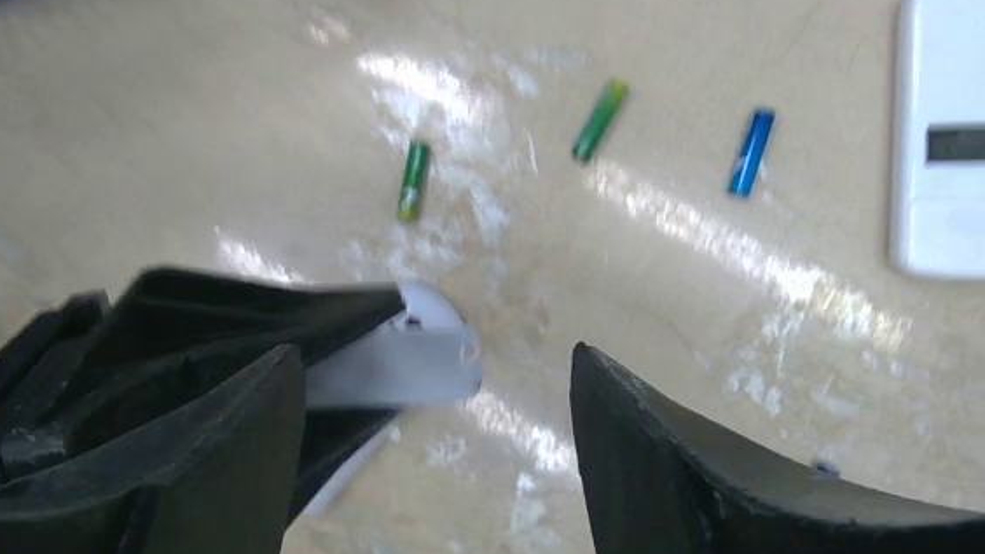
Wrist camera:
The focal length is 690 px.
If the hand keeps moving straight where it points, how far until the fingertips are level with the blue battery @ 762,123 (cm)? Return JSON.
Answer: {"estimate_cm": 18.7}
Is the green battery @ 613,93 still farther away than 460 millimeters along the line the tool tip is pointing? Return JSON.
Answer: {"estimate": false}
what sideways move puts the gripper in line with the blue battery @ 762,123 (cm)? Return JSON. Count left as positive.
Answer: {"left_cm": -15.7}
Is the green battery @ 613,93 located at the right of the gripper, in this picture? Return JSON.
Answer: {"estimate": true}
